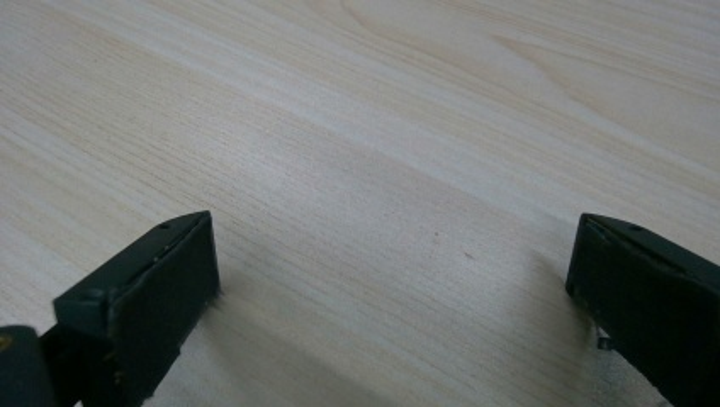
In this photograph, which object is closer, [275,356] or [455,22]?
[275,356]

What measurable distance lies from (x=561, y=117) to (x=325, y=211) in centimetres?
8.7

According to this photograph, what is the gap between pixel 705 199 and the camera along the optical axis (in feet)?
0.365

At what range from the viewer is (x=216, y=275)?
0.097 meters

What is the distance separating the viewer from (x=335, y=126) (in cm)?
12.4

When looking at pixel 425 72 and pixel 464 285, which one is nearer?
pixel 464 285

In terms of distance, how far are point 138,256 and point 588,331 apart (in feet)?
0.344

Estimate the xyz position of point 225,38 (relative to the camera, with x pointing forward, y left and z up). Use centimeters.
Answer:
(14.4, 5.3, 6.5)

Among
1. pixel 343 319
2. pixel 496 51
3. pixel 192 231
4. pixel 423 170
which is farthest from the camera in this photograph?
pixel 496 51

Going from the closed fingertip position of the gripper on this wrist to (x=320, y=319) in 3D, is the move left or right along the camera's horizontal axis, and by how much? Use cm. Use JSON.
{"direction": "left", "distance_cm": 1.9}

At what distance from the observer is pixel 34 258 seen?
10.4 cm

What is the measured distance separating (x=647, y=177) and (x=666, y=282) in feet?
0.229

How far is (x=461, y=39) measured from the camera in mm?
143

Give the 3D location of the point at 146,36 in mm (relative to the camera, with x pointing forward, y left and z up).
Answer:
(145, 84, 66)

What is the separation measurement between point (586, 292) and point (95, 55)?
0.179 m

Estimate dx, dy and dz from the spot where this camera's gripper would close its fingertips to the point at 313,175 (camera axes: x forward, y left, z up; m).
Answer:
(0.003, 0.023, 0.015)

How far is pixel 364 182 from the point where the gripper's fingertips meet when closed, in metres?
0.015

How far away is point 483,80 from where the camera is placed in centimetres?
13.3

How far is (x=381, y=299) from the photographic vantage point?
9.8 centimetres

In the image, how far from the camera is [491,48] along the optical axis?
5.54 inches

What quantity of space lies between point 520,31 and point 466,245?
0.096 metres

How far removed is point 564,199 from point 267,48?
11.7 centimetres

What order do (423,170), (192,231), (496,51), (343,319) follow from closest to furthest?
1. (192,231)
2. (343,319)
3. (423,170)
4. (496,51)

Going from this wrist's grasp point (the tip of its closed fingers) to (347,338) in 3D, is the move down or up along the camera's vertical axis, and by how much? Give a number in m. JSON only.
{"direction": "down", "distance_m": 0.028}

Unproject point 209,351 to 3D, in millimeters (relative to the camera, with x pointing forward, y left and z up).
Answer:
(93, 38, -38)

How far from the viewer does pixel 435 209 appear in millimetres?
110

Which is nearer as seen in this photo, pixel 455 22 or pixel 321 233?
pixel 321 233
